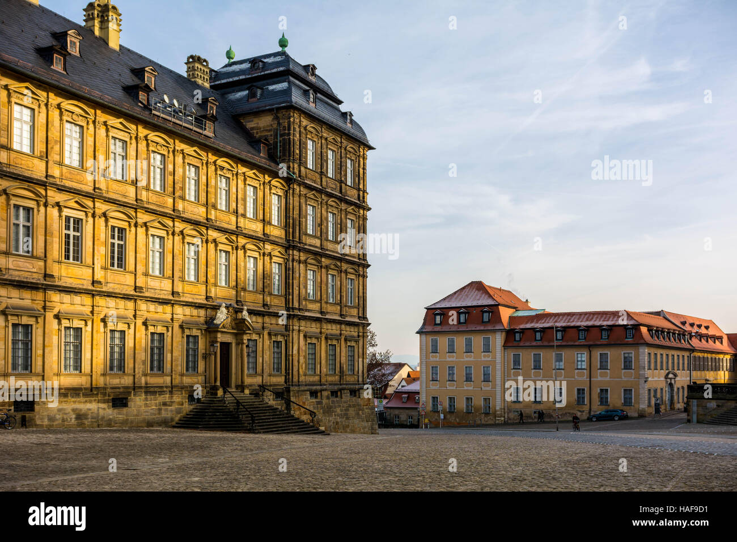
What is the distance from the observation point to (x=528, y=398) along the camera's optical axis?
76.6 m

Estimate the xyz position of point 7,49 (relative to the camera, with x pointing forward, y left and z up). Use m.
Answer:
(29.02, 13.47, 8.27)

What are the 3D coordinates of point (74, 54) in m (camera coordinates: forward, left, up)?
(33.59, 12.71, 9.35)

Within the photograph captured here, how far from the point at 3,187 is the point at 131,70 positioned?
11987mm

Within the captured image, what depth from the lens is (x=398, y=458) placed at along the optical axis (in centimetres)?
2195

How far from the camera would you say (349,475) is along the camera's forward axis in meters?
17.3

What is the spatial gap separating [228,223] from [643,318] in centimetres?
5199

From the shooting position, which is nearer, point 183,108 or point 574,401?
point 183,108

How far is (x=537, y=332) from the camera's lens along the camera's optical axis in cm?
7769

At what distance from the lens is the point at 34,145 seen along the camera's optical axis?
28969mm

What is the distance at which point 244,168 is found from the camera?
40.6m

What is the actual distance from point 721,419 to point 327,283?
104 ft

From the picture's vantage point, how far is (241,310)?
39500 mm

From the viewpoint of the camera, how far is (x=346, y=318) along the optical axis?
160ft

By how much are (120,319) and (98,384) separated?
9.36 feet

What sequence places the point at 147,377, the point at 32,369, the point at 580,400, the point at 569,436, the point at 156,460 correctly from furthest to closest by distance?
the point at 580,400 → the point at 569,436 → the point at 147,377 → the point at 32,369 → the point at 156,460

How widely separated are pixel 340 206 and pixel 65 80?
2126cm

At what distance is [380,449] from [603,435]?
67.4 ft

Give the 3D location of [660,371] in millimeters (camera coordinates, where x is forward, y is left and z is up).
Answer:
(75938, -28501, -9833)

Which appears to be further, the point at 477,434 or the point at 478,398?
the point at 478,398

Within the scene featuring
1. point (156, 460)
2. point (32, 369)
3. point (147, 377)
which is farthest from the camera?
point (147, 377)

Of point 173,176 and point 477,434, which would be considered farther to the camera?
point 477,434

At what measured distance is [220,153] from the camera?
38812 mm
